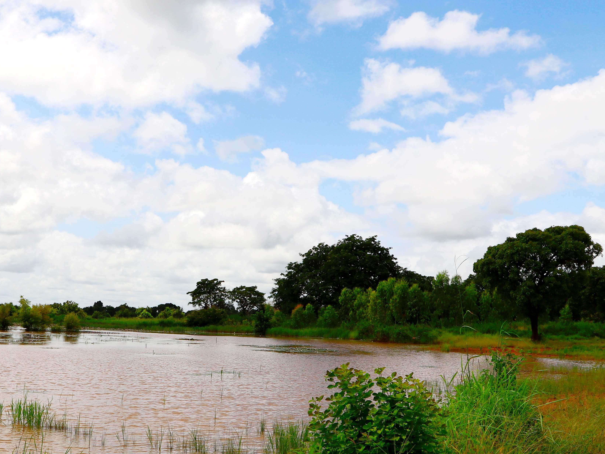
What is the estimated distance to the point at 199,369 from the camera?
2350cm

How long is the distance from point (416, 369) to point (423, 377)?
3.17 metres

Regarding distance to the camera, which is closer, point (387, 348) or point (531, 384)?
point (531, 384)

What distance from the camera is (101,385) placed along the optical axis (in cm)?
1715

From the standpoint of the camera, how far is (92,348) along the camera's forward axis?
110 feet

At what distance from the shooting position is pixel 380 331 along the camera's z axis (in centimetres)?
5104

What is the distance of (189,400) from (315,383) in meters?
6.66

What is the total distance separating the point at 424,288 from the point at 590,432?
66.6m

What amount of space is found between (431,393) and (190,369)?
1804cm

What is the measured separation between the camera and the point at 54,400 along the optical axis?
13.6 metres

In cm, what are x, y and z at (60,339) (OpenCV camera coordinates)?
(-1920, 903, 4368)

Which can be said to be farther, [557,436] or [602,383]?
[602,383]

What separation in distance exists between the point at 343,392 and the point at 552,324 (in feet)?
138

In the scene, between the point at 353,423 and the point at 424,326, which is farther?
the point at 424,326

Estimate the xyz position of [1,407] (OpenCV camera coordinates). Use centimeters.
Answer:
(-594, 360, 1063)

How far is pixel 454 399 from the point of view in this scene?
8445mm

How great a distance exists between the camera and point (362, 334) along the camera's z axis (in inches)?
2093

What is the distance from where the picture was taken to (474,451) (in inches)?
244

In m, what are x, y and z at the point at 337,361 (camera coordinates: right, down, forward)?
(1.61, 6.84, 29.95)

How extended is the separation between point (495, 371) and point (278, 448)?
3822 millimetres

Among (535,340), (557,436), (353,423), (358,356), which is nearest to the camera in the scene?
(353,423)

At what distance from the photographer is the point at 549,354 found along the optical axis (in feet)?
110

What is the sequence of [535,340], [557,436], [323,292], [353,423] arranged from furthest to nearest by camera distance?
[323,292]
[535,340]
[557,436]
[353,423]
